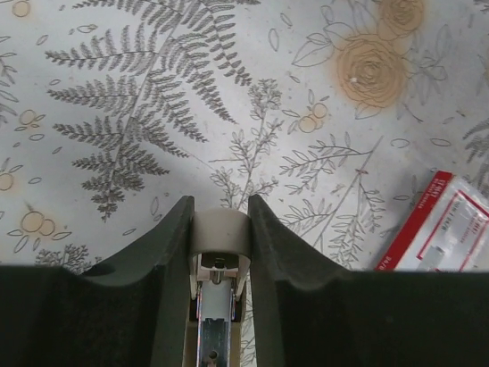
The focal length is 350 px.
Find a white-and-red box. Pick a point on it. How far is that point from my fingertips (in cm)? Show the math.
Where the fingertips would meet: pixel (219, 201), depth ≈ 14.9 cm
White-and-red box: pixel (447, 229), depth ≈ 17.8 cm
Forward = object depth - fingertip depth = 17.8 - 14.9 = 2.9 cm
Right of the fingertips ≈ 11.7 cm
Down from the fingertips ≈ 1.8 cm
Distance = √(forward² + right² + down²) = √(2.9² + 11.7² + 1.8²) = 12.2 cm
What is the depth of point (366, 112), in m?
0.19
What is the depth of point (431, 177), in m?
0.19
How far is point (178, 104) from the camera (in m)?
0.18
